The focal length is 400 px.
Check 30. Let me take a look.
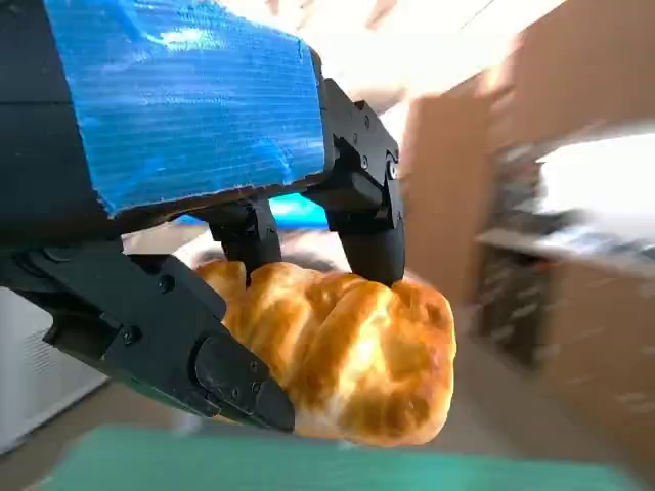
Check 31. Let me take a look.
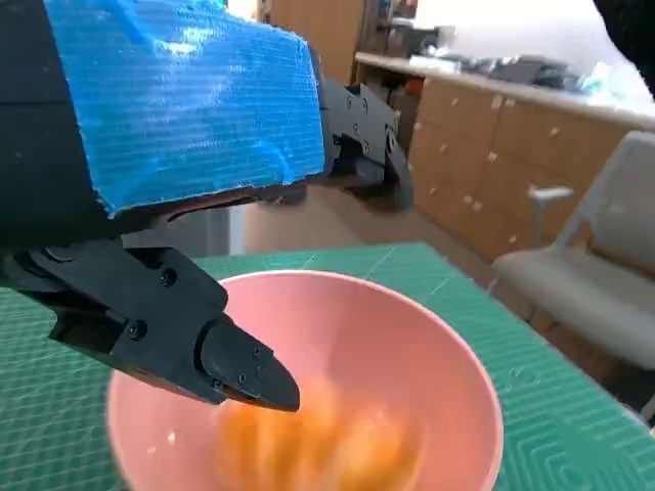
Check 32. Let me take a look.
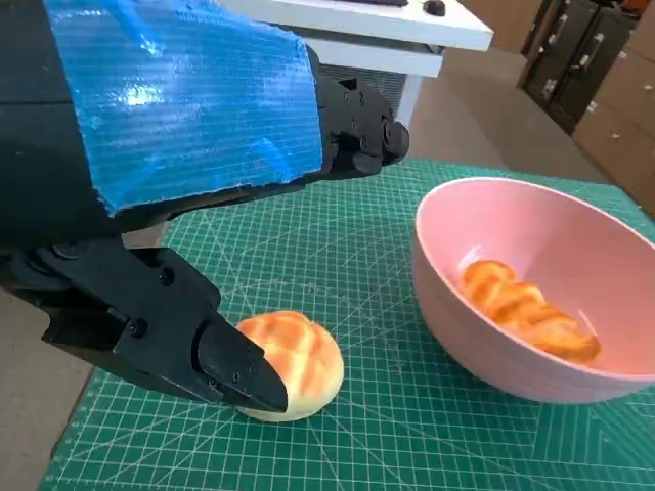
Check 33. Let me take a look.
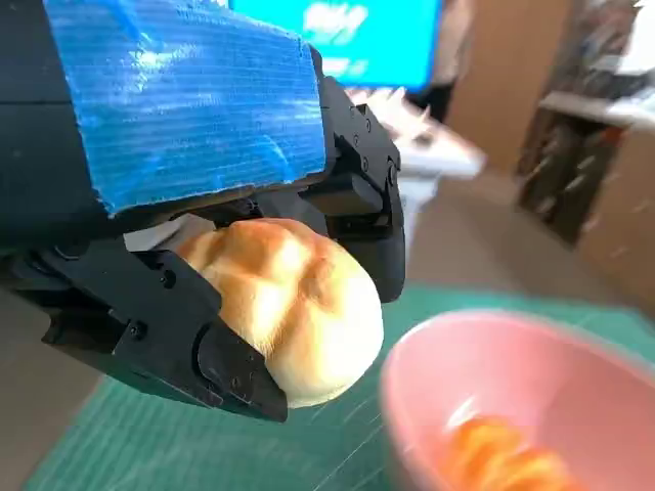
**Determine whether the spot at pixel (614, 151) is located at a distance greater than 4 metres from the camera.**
no

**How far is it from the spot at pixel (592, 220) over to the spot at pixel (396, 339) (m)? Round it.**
2.4

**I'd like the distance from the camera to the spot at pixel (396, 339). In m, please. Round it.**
0.4

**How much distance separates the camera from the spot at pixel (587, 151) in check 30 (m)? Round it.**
2.6

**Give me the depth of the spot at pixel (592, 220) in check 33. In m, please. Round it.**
2.3

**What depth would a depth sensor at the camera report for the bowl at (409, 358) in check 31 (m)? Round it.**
0.3

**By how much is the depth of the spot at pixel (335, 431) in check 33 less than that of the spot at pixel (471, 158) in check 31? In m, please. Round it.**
1.9

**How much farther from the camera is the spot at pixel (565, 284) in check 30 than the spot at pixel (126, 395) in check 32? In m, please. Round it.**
2.1

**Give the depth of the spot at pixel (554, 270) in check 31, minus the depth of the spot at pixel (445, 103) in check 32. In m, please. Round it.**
-1.3

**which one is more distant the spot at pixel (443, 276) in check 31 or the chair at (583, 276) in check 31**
chair at (583, 276) in check 31

